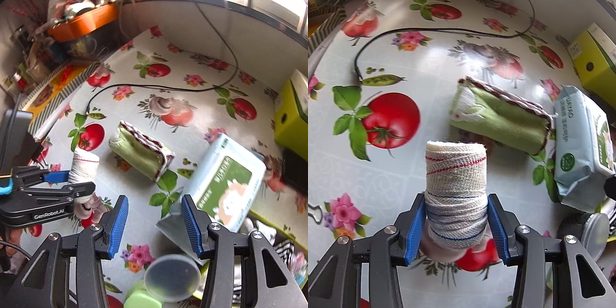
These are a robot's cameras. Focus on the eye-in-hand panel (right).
[request] Camera distance of the spot at pixel (330, 173)?
[reply] Maybe 0.13 m.
[request] How far is the spot at pixel (525, 31) from me, looking through this camera?
[reply] The depth is 0.28 m.
[request] The spot at pixel (363, 179) or the spot at pixel (462, 23), farther from camera?
[reply] The spot at pixel (462, 23), I'd say.
[request] Please give distance of the spot at pixel (389, 103) from the spot at pixel (363, 179).
[reply] Estimated: 0.09 m.
